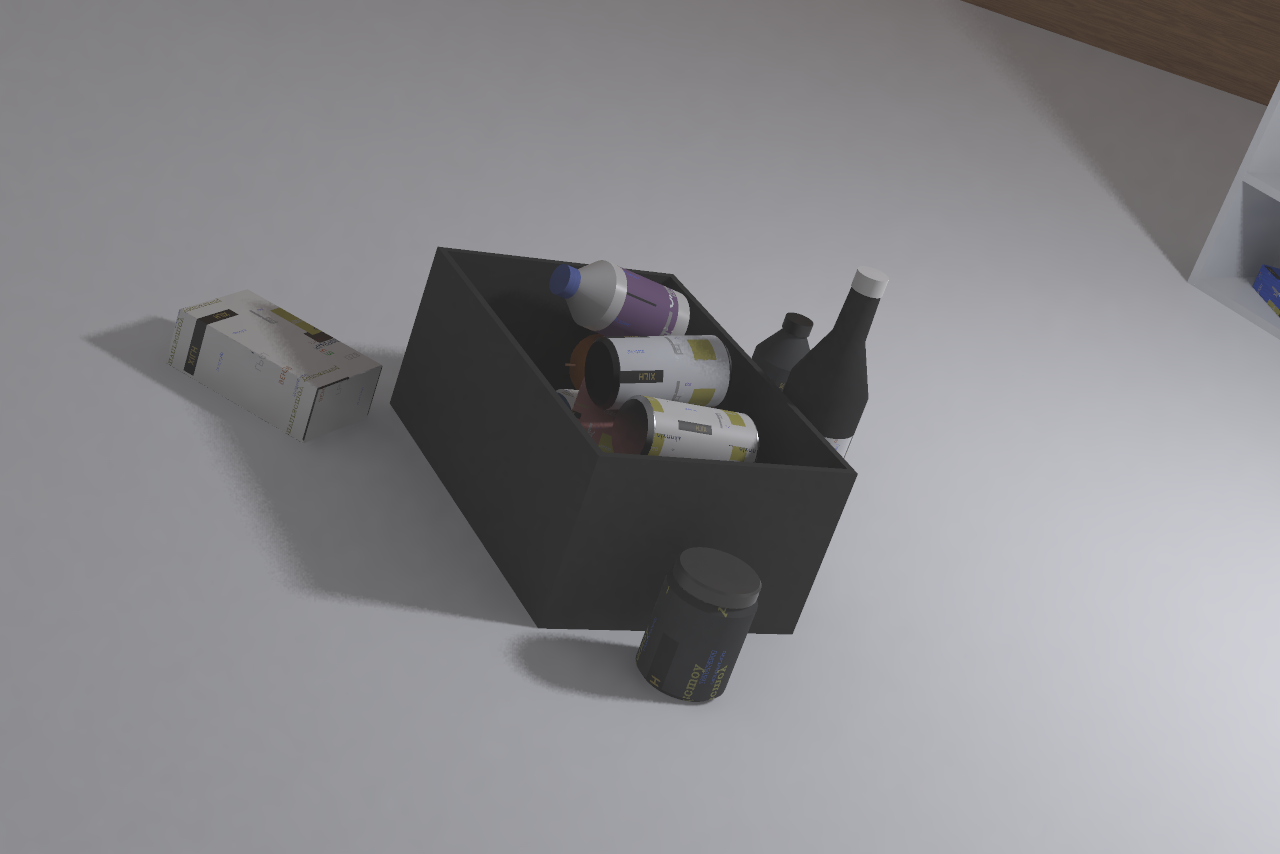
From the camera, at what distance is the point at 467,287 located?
210.3 cm

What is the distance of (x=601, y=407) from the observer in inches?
81.93

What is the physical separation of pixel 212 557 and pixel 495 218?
0.967 metres

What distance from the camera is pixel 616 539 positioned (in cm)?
193.0

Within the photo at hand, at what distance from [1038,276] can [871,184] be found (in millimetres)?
295

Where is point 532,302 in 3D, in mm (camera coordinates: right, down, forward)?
(-104, -120, 2233)

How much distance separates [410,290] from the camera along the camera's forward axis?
2490 mm

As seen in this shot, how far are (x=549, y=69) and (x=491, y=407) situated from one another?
1.411m

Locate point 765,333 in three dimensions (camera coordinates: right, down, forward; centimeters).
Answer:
(14.7, -11.0, 271.0)

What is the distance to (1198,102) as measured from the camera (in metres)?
4.542

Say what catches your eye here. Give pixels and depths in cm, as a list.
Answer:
- can [658,369]: 207.0 cm

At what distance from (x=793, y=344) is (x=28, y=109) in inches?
36.27

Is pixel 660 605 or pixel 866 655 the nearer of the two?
pixel 660 605

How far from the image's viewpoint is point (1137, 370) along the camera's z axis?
3013 mm

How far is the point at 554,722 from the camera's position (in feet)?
5.986

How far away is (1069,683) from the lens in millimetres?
2165

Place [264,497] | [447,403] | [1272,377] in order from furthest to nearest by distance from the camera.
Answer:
1. [1272,377]
2. [447,403]
3. [264,497]

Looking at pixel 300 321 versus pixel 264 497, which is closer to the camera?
pixel 264 497
